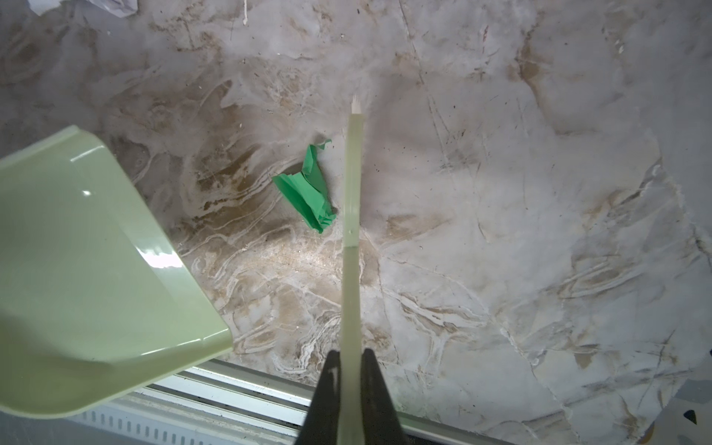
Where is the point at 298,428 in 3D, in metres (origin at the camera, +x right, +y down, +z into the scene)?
(-0.061, 0.231, 0.296)

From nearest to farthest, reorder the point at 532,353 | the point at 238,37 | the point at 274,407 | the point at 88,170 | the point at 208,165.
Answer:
the point at 88,170
the point at 238,37
the point at 208,165
the point at 532,353
the point at 274,407

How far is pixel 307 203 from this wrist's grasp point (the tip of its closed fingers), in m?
0.135

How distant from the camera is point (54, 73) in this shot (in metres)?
0.203

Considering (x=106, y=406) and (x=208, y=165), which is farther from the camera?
(x=106, y=406)

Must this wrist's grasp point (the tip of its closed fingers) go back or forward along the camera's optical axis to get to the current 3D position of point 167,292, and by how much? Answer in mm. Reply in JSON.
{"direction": "forward", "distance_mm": 52}

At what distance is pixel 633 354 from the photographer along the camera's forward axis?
0.245 metres

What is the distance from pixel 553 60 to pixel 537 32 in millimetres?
23

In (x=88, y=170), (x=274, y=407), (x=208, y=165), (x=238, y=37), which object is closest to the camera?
(x=88, y=170)

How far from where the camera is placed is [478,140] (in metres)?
0.202

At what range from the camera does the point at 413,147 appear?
0.205m

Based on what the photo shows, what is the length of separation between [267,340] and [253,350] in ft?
0.067

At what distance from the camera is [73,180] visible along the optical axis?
11.7 cm

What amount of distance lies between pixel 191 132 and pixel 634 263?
1.314ft

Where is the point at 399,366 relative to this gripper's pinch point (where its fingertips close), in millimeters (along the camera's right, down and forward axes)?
(53, 94, 168)

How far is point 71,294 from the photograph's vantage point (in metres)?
0.142

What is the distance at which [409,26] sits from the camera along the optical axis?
184 mm

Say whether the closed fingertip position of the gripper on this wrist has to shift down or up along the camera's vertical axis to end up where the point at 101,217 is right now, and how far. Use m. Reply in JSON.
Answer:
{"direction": "up", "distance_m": 0.052}

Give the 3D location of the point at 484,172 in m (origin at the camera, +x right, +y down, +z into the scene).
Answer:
(0.112, -0.037, 0.208)

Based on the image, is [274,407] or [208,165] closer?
[208,165]

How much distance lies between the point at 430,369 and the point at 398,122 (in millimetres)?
232

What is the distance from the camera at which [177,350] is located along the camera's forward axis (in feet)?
0.531

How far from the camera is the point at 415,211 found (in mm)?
219

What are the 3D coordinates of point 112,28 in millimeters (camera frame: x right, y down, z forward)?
(-184, -139, 193)

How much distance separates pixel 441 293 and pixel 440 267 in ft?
0.083

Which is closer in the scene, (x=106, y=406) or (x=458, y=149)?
(x=458, y=149)

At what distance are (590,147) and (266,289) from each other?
0.993ft
